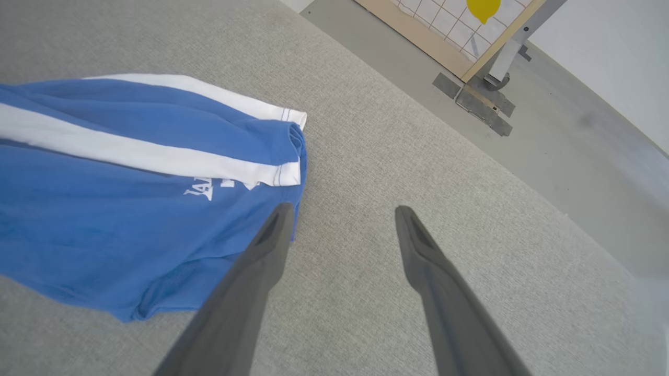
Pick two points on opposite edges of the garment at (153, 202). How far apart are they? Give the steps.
Real size ≈ 16.7 cm
Opposite edges: (153, 74), (153, 315)
Size in pixels = 315 - 74 = 241 px
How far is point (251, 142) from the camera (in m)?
0.180
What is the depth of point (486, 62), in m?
0.621
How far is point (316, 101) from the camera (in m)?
0.230
